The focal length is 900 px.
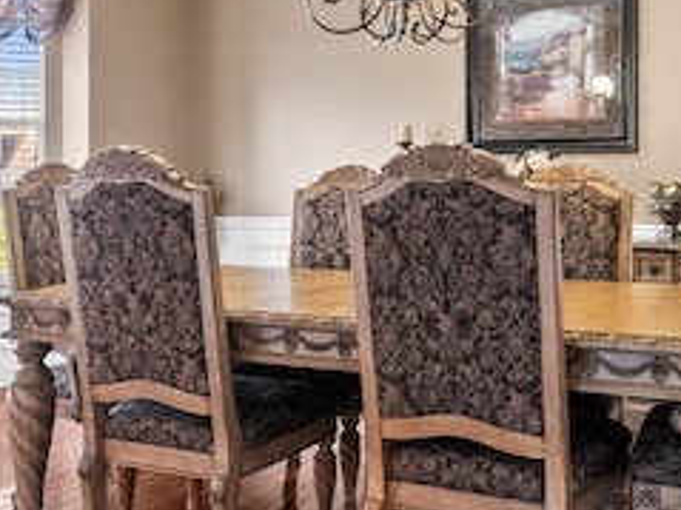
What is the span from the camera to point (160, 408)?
2505 mm

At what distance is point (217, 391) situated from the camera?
2.31 meters

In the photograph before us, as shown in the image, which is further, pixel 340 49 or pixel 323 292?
pixel 340 49

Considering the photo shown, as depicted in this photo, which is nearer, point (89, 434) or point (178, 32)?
point (89, 434)

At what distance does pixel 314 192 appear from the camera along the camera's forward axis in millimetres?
3437

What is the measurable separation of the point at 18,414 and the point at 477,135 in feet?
9.12

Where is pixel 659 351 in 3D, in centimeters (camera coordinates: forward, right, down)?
(181, 66, 20)

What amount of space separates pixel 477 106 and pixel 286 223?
1.40 metres

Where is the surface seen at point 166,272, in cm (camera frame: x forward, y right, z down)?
(229, -42, 4)

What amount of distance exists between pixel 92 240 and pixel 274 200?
10.2 feet

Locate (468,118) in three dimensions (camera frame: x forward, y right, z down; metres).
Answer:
(4.73, 0.70, -0.74)

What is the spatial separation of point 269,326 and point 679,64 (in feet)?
9.25

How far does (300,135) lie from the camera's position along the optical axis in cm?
533

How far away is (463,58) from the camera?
474 centimetres

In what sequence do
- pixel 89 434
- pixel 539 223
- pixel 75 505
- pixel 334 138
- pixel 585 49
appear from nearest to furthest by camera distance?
pixel 539 223 < pixel 89 434 < pixel 75 505 < pixel 585 49 < pixel 334 138

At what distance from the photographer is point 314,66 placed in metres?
5.24

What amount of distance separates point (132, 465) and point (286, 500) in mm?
843

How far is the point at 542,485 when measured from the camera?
75.8 inches

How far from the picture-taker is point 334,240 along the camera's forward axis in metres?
3.38

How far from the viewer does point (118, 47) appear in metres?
5.13

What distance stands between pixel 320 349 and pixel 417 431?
37 centimetres

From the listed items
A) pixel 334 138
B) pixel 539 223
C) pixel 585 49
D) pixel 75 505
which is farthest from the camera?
pixel 334 138

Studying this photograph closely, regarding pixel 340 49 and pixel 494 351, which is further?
pixel 340 49
